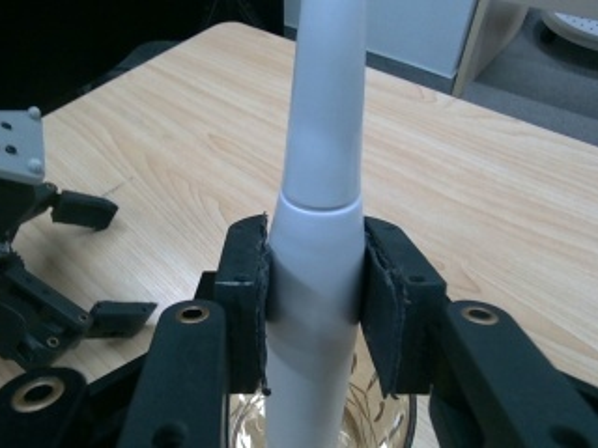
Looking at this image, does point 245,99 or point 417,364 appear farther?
point 245,99

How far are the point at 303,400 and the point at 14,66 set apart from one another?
4.830 ft

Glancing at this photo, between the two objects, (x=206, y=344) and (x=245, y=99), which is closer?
(x=206, y=344)

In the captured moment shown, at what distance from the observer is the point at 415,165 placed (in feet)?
1.106

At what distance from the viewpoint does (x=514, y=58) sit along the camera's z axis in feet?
4.911

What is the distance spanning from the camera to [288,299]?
0.090m

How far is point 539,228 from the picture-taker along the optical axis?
0.293 meters

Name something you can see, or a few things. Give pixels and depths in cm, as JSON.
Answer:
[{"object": "white toothbrush handle", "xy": [320, 187], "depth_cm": 7.9}]

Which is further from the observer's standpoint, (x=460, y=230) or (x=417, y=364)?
(x=460, y=230)

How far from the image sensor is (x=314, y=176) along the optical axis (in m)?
0.079

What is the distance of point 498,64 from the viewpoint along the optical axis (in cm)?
147.7

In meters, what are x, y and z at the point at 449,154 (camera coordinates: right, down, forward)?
(0.125, -0.058, 0.345)

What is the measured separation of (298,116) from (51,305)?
0.597ft

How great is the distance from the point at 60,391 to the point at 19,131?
0.583 feet

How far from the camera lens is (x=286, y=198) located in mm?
84

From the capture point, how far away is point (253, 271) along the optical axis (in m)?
0.078

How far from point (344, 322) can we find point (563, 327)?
213 mm

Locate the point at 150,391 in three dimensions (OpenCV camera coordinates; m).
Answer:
(-0.020, 0.022, 0.053)
